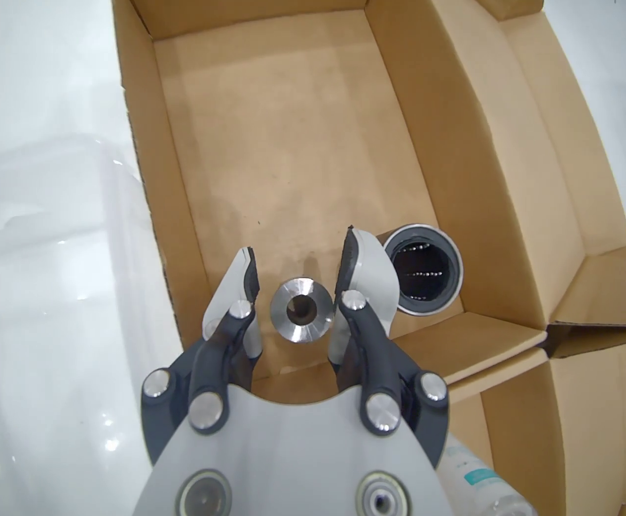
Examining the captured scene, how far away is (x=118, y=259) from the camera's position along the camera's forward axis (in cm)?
17.7

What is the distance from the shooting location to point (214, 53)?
0.629ft

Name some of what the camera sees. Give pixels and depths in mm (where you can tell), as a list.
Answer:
- short shiny metal cylinder (301,313)
- black linear bearing (424,273): 149 mm

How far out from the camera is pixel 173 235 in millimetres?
137

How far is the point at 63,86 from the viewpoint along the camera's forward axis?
0.18 metres

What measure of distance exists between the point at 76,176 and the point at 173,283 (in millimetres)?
153

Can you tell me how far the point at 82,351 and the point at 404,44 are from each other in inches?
14.41

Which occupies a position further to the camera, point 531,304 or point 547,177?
point 547,177

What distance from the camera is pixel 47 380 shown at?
0.17 meters

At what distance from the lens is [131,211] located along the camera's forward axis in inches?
7.05

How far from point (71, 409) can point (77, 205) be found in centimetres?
16.3

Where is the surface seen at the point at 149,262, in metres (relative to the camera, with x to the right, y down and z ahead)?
(-0.131, 0.004, 0.180)

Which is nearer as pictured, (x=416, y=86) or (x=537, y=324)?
(x=537, y=324)

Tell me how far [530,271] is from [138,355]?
287mm

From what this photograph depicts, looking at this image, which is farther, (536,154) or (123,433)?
(536,154)

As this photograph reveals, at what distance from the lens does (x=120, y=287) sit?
0.579ft

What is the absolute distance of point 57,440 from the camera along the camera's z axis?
0.16 m

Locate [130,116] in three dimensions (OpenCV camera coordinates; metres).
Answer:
(-0.098, -0.075, 0.115)
